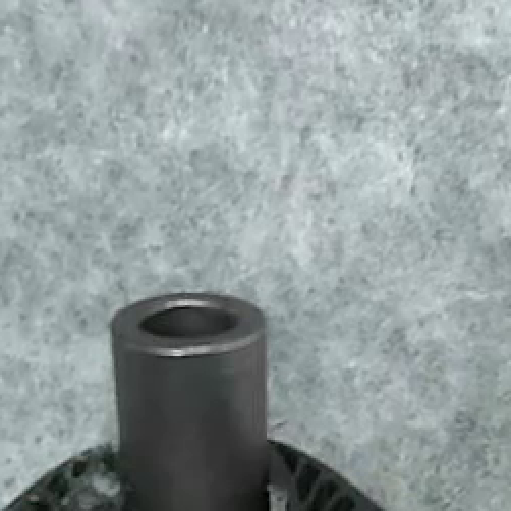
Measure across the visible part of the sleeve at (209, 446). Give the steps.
Real span ≈ 1.8 cm
Edges: (119, 451), (267, 443)
Apparent span = √((267 - 119)² + (451 - 443)²) = 148 px
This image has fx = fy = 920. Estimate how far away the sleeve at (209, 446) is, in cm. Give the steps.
Depth = focal length × real span / apparent span = 920 × 1.8 / 148 = 11.2 cm
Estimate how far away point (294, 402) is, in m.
0.142
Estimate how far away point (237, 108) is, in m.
0.138
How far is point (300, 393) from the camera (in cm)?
14.2
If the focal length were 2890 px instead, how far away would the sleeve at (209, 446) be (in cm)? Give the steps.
Depth = focal length × real span / apparent span = 2890 × 1.8 / 148 = 35.1 cm
